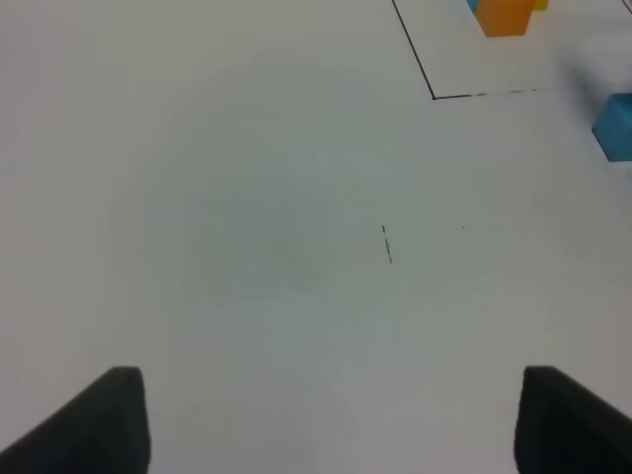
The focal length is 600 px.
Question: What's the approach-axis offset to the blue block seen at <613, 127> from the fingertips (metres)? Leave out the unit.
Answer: 0.38

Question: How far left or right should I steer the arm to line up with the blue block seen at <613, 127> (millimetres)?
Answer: right by 233

